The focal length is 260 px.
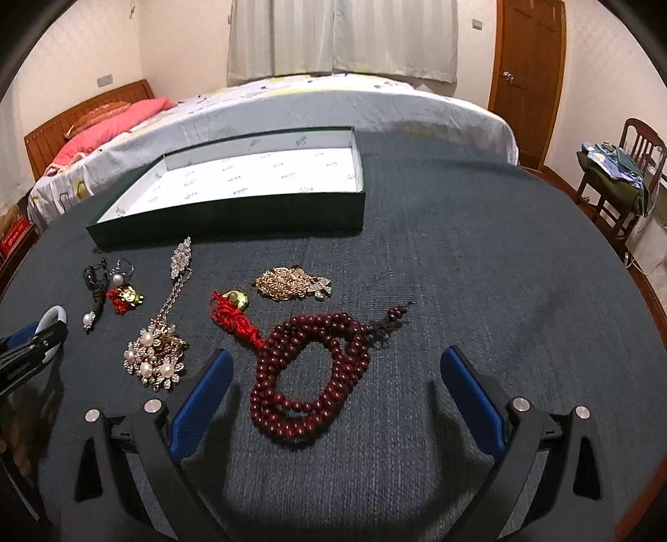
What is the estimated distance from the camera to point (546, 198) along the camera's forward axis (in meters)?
0.27

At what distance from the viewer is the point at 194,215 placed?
193mm

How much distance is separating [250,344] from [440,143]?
0.50 metres

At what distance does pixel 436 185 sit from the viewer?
264 mm

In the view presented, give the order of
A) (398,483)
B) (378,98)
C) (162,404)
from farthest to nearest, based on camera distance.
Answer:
1. (378,98)
2. (398,483)
3. (162,404)

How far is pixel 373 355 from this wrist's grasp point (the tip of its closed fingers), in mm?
20

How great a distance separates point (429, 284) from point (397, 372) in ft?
0.23

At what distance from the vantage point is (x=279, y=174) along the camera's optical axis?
0.29m

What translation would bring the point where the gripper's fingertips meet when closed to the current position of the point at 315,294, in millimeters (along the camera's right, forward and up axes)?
(-15, 32, 28)

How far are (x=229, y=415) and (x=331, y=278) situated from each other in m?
0.11

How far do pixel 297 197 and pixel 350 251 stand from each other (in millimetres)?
57

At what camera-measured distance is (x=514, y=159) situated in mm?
488

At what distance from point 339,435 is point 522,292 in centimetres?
16.4

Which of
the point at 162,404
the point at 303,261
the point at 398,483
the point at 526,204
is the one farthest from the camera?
the point at 526,204

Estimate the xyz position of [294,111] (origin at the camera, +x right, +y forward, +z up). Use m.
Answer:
(-0.095, 0.474, 0.377)

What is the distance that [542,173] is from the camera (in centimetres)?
180.0

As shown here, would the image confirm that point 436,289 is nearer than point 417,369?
No

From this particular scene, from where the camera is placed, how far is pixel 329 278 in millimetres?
174

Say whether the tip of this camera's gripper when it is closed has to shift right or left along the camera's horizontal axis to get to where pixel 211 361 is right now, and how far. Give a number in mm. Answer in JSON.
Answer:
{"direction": "left", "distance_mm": 53}

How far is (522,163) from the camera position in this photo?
180.5 cm

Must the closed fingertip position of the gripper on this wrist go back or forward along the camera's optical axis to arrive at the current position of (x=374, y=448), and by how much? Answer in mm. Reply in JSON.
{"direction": "back", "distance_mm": 29}

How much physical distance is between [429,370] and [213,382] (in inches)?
4.22

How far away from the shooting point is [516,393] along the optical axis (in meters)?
0.11

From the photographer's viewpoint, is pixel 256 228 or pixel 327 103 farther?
pixel 327 103

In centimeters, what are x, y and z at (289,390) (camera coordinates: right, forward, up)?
(-2.5, 12.2, -5.6)

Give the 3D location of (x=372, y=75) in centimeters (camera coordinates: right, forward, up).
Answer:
(25.3, 137.0, 145.7)

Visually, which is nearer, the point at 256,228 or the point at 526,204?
the point at 256,228
